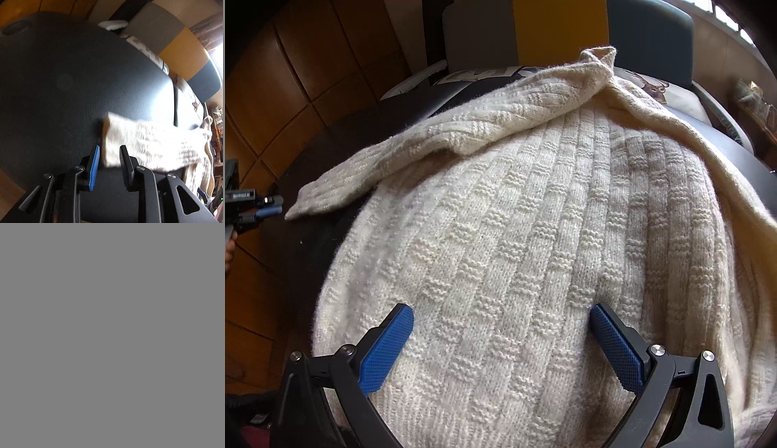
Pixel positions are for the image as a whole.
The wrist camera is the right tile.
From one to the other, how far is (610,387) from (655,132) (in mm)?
199

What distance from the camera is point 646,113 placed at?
0.144 meters

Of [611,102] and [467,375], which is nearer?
[467,375]

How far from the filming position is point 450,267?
5.04 inches

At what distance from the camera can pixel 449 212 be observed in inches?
5.86

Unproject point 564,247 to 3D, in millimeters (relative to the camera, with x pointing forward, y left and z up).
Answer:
(127, -39, -3)

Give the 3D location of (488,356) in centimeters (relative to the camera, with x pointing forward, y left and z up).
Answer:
(10.3, 0.6, -6.1)

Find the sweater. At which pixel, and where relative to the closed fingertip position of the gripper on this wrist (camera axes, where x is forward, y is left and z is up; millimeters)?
(535, 241), offset (2, -21, 37)

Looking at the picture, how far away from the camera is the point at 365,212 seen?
17.7cm

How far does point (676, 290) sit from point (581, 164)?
0.120 meters

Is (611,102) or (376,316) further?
(611,102)

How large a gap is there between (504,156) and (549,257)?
100 mm

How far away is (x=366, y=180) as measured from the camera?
194mm

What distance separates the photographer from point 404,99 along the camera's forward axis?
1.318ft

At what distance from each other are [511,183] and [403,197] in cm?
9.5

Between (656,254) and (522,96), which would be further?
(522,96)

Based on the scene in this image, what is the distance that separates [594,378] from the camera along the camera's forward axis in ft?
0.286

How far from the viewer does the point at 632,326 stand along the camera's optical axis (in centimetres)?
9.6
